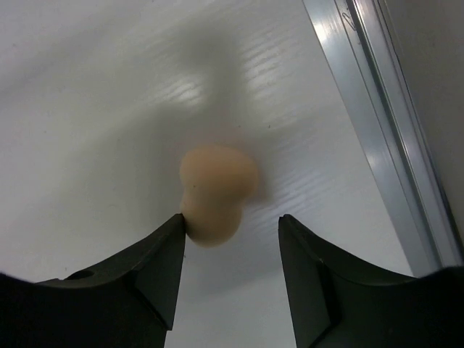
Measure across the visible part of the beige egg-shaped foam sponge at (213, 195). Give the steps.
True size ≈ 3.3 cm
Edges: (183, 196), (251, 194)
Size in the image = √((251 − 183)² + (196 − 194)²) = 68 px
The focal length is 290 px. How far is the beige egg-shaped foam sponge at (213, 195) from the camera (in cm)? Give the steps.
Distance from the camera = focal length × true size ÷ size in the image = 290 × 3.3 ÷ 68 = 14.1 cm
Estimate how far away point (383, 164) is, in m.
0.177
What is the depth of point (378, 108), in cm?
16.9
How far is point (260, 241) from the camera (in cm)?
18.0
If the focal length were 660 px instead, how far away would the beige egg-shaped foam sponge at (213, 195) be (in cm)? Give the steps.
Distance from the camera = focal length × true size ÷ size in the image = 660 × 3.3 ÷ 68 = 32.0 cm
